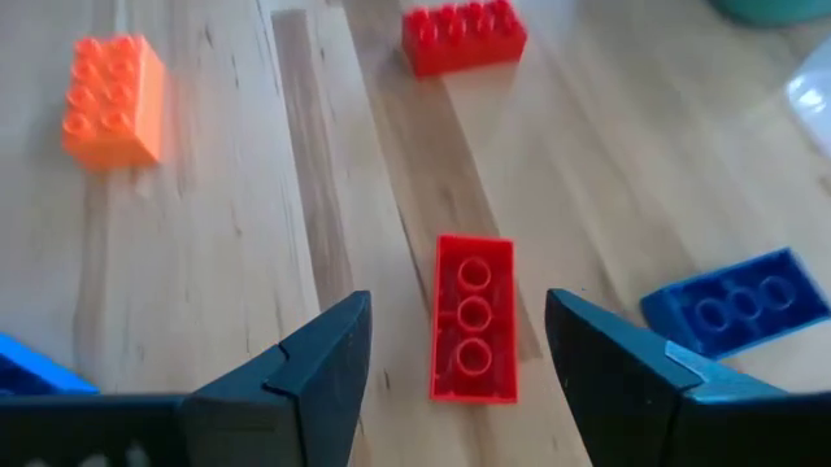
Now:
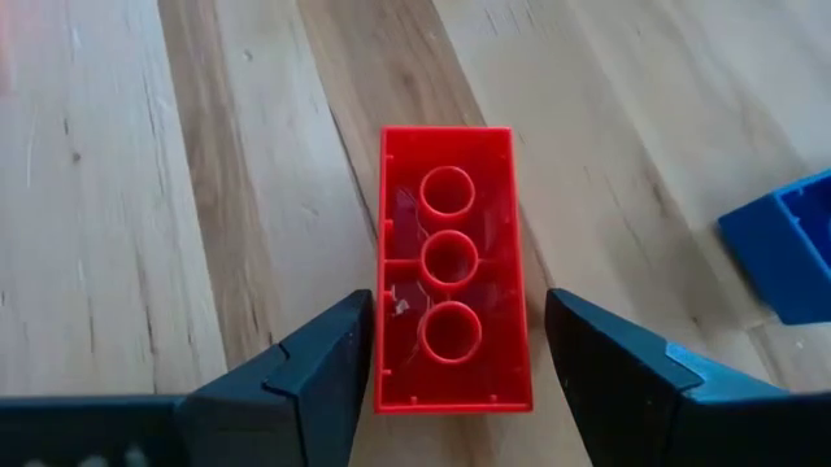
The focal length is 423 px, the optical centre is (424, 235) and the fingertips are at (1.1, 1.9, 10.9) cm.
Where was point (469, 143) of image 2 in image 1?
[488, 247]
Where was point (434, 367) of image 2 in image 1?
[462, 376]
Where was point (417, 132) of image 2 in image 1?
[458, 239]
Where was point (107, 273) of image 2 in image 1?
[257, 306]
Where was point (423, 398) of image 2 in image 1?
[457, 393]
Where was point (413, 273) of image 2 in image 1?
[452, 321]
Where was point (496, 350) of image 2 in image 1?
[498, 369]
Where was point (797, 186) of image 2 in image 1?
[678, 283]
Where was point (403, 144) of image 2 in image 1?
[449, 245]
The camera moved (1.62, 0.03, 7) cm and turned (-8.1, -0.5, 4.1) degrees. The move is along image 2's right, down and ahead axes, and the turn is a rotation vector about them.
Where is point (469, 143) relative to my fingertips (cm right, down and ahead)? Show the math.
In image 1: (488, 247)
Lens distortion: small
With the camera's turn undone = (488, 247) rotated by (8.1, 0.5, -4.1) degrees = (491, 182)
Shift in y = 182 - 143 = 39 px
Pixels from centre = 182 - 235 = -53 px
Depth = (focal length * move down - pixels from centre * move ahead) / shift = (423 * 0.03 - (-53) * 7) / 39 = (12.69 - (-371)) / 39 = 383.69 / 39 = 9.8 cm
Right of the camera = (x - centre x) * depth / focal length = (469 - 424) * 9.8 / 423 = 1.0 cm
Down from the camera = (y - centre y) * depth / focal length = (143 - 235) * 9.8 / 423 = -2.1 cm
Offset = (right, down, depth) - fingertips = (1.0, -2.1, 9.8) - (1.1, 1.9, 10.9) = (-0.1, -4.0, -1.1) cm
Between the fingers? no
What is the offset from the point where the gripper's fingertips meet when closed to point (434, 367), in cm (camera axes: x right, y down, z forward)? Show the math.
In image 1: (462, 376)
Lens distortion: small
With the camera's turn undone = (462, 376) rotated by (8.1, 0.5, -4.1) degrees = (472, 309)
Shift in y = 309 - 367 = -58 px
Pixels from centre = 309 - 235 = 74 px
Depth = (focal length * move down - pixels from centre * move ahead) / shift = (423 * 0.03 - 74 * 7) / (-58) = (12.69 - 518) / (-58) = -505.31 / (-58) = 8.7 cm
Right of the camera = (x - centre x) * depth / focal length = (434 - 424) * 8.7 / 423 = 0.2 cm
Down from the camera = (y - centre y) * depth / focal length = (367 - 235) * 8.7 / 423 = 2.7 cm
Offset = (right, down, depth) - fingertips = (0.2, 2.7, 8.7) - (1.1, 1.9, 10.9) = (-0.9, 0.8, -2.2) cm
Between the fingers? yes
